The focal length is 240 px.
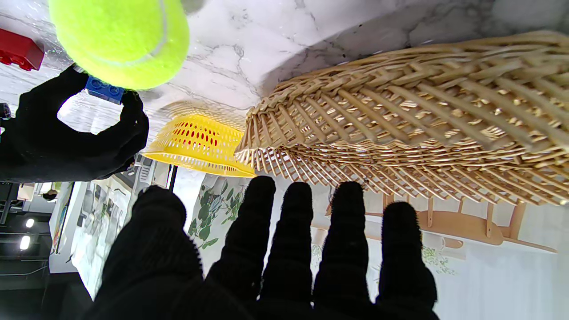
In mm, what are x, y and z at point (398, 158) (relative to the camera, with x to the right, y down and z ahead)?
(152, -15, 308)

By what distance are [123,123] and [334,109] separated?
243 mm

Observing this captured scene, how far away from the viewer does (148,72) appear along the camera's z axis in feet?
0.431

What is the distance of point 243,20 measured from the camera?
0.514ft

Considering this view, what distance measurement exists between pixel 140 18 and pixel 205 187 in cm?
112.4

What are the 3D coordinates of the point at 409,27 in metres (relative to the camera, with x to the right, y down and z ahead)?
(0.075, -0.082, 0.139)

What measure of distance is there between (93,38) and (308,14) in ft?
0.367

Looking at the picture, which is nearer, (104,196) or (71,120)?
(71,120)

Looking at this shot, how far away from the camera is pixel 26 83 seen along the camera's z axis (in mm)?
361

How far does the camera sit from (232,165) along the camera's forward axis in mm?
351

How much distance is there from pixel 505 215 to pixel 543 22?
600 millimetres

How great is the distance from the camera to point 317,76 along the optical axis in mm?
179

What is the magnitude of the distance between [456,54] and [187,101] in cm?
28.8

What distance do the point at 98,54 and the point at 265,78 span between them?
137 millimetres

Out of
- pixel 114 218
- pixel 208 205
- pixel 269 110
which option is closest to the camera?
pixel 269 110

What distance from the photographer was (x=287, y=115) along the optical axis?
17.4 centimetres

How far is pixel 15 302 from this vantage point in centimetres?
392.6

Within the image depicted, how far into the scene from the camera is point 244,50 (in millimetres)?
188

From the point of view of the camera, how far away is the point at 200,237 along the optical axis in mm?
1065

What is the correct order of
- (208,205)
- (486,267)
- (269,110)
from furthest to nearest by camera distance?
(208,205), (486,267), (269,110)

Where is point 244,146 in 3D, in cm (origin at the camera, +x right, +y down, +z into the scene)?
(-3.0, -2.1, 21.3)

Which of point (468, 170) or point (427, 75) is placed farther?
point (468, 170)

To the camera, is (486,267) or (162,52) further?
(486,267)
